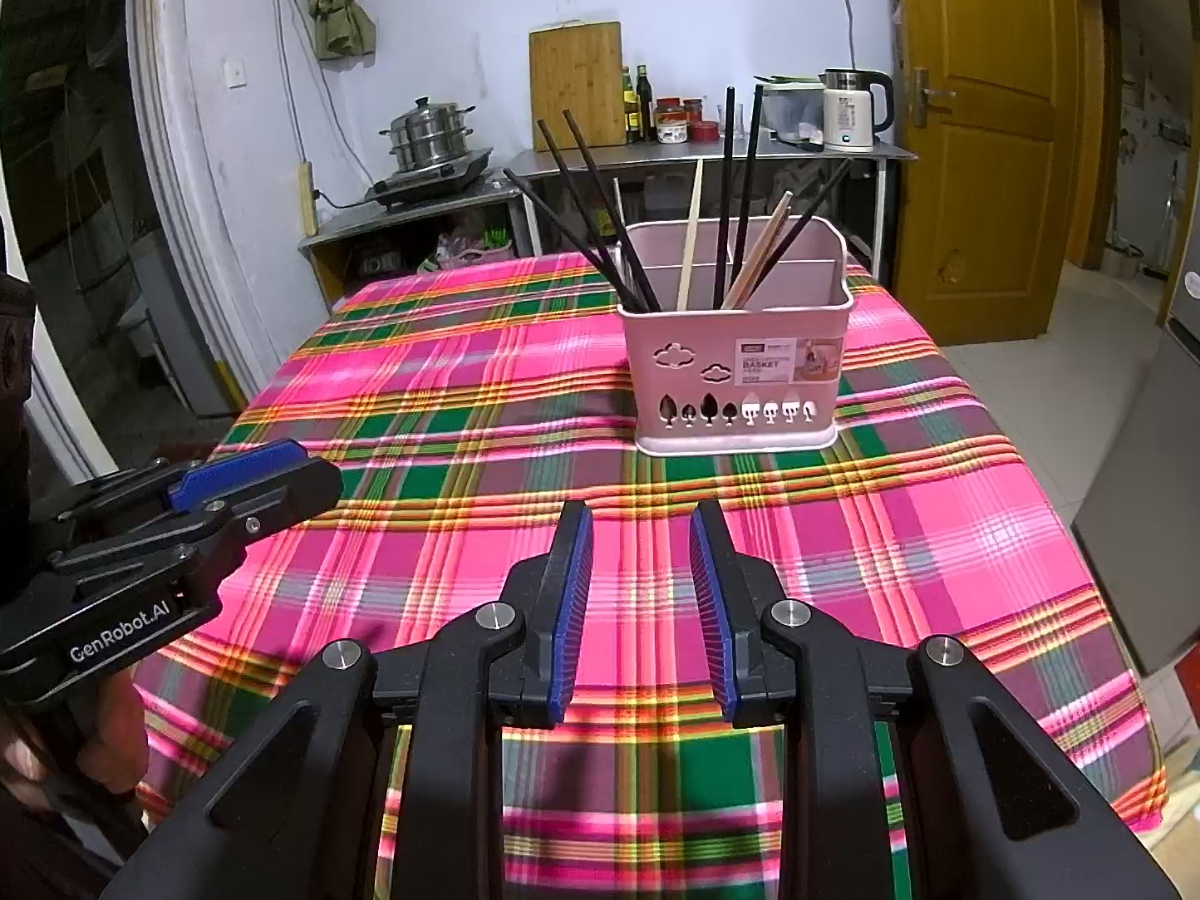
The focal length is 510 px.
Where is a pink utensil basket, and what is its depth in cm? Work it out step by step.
Location: (725, 381)
Endpoints: (625, 340), (845, 331)
Size in pixels = √((845 − 625)² + (340 − 331)²) = 220 px
Actual size ≈ 13.9 cm
Depth = focal length × actual size / size in pixels = 510 × 13.9 / 220 = 32.2 cm
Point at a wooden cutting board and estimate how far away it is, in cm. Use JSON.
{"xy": [572, 62], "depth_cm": 143.4}
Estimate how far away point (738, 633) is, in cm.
7.5
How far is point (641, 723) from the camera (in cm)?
20.8
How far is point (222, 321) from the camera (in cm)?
108.8
